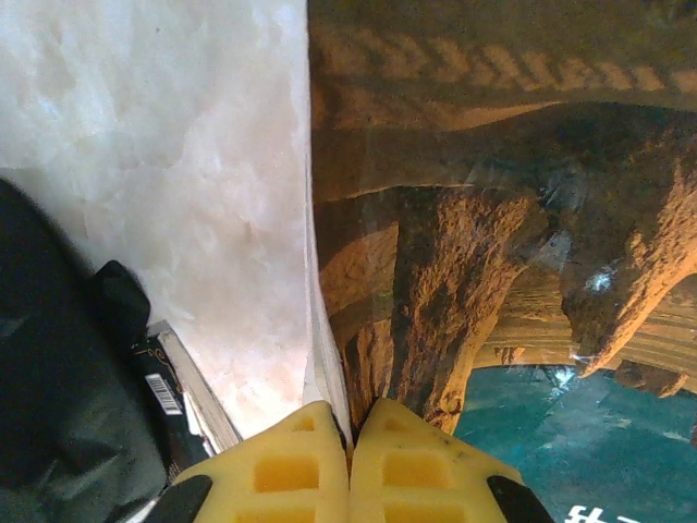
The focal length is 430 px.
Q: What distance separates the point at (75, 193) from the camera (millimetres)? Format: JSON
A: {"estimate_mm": 249}
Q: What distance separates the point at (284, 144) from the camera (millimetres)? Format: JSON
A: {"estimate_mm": 156}
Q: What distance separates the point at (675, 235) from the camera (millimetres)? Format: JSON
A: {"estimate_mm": 107}
